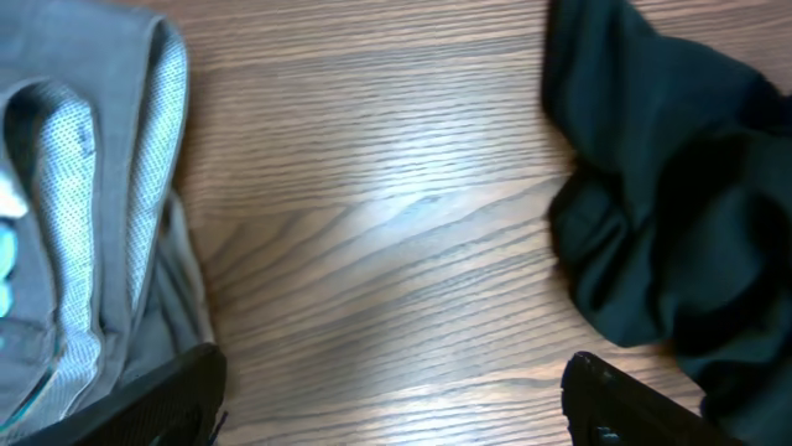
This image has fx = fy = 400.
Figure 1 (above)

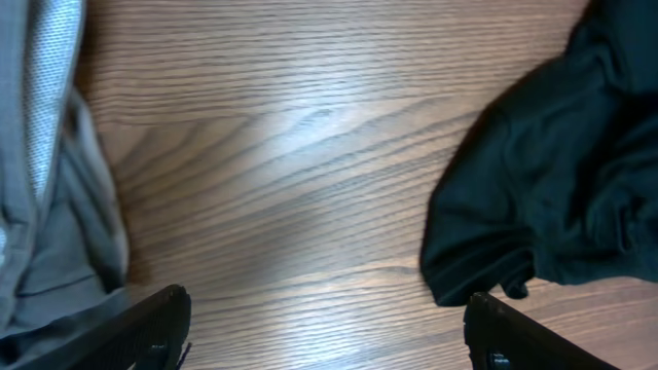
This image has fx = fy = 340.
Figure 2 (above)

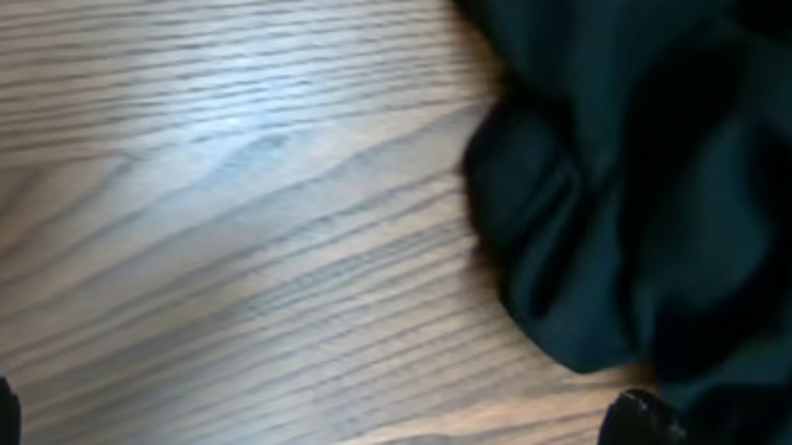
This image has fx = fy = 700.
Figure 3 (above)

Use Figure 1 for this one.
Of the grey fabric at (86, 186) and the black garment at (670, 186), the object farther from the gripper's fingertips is the black garment.
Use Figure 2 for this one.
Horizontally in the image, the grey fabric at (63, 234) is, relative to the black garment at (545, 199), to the left.
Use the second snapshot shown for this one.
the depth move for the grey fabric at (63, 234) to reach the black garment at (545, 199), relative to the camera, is farther
